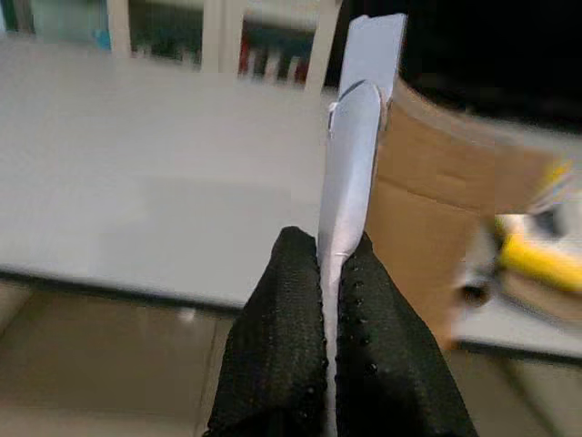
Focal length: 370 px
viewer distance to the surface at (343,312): 66 mm
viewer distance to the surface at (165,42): 1005 mm
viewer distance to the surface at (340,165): 84 mm
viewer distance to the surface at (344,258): 76 mm
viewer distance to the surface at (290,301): 64 mm
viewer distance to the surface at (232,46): 993 mm
